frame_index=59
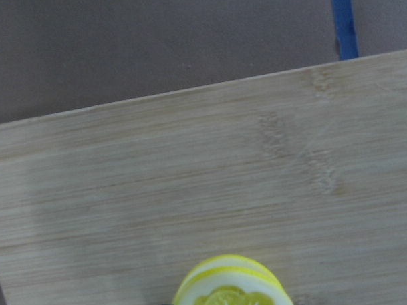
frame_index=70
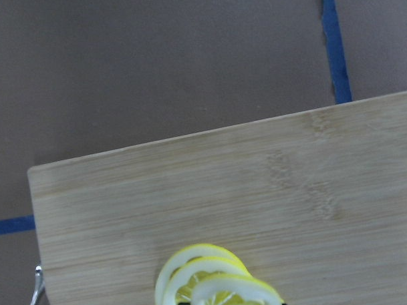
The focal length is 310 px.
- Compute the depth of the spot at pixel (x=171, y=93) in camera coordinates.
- Around 22.1 centimetres.
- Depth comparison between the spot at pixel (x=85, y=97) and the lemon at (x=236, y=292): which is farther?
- That would be the spot at pixel (x=85, y=97).
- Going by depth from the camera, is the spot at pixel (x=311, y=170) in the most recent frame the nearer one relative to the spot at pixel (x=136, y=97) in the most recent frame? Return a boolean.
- True
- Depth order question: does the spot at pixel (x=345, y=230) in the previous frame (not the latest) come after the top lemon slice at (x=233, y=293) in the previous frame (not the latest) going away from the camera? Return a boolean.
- True
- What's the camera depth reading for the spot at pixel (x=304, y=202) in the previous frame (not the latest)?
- Roughly 16.5 centimetres from the viewpoint.
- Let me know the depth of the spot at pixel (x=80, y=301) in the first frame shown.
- Around 17.4 centimetres.
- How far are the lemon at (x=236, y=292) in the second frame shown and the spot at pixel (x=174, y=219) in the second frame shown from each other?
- Just about 7.4 centimetres.
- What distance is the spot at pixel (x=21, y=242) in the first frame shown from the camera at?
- Roughly 17.7 centimetres.
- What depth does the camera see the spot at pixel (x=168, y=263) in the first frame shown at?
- 17.1 centimetres, roughly.
